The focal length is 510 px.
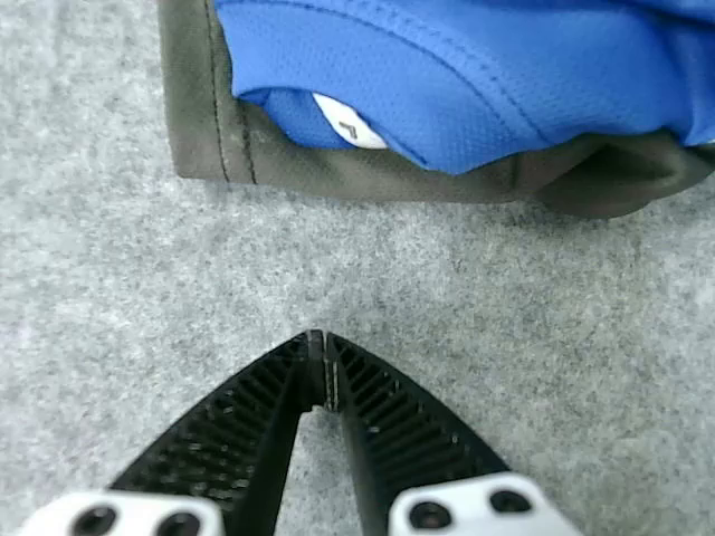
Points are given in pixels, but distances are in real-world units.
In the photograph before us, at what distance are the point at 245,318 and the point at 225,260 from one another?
19 millimetres

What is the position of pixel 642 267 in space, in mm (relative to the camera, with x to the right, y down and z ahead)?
(90, 2, 153)

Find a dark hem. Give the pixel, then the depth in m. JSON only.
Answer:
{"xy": [336, 180], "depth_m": 0.154}

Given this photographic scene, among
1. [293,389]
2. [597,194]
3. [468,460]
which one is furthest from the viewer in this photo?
[597,194]

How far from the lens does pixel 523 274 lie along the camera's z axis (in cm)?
15.5

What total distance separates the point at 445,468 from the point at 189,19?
0.475 feet

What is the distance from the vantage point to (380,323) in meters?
0.155

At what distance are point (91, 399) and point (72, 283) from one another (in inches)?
1.45

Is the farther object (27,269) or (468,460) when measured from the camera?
(27,269)

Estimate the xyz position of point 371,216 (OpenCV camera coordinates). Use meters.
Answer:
(0.009, -0.014, 0.160)

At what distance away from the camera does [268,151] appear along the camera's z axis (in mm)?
154

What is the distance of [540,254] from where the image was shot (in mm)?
156

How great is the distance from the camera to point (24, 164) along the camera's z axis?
0.168 meters

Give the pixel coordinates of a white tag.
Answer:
(349, 124)

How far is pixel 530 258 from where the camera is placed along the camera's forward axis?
0.156m

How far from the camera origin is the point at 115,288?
161mm

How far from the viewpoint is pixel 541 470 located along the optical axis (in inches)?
5.82

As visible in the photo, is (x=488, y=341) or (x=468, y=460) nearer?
(x=468, y=460)

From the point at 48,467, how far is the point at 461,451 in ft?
0.437
